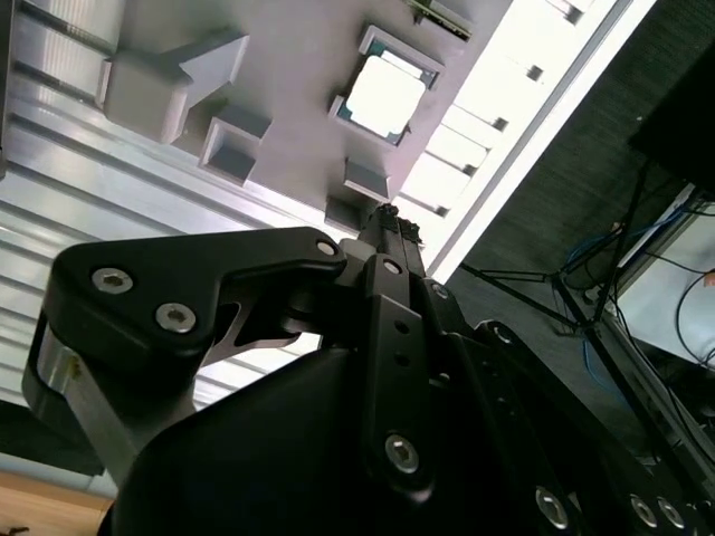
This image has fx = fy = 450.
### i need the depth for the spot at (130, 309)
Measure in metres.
Depth: 0.070 m.

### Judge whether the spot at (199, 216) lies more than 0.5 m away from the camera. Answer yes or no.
No.

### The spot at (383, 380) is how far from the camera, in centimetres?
7.5 cm or so.

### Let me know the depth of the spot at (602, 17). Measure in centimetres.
Roughly 28.4 cm from the viewpoint.

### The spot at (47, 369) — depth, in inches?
About 3.1 in from the camera.

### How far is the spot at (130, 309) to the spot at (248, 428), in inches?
Somewhere around 1.1 in.

